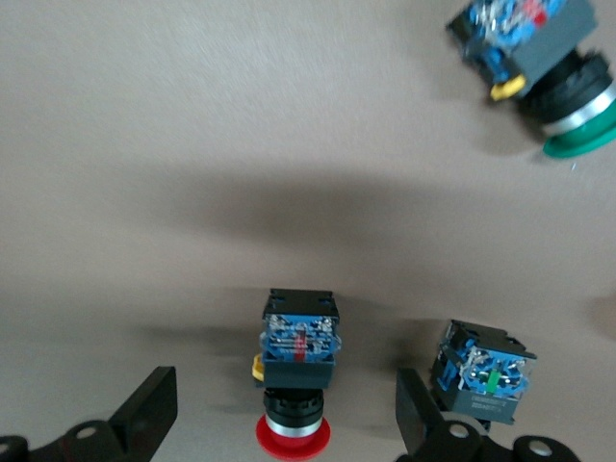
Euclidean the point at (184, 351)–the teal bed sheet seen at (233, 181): not visible
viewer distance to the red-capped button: 6.9 in
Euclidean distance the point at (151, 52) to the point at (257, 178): 2.8 in
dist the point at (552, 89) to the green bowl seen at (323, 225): not in view
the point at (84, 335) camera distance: 7.7 in
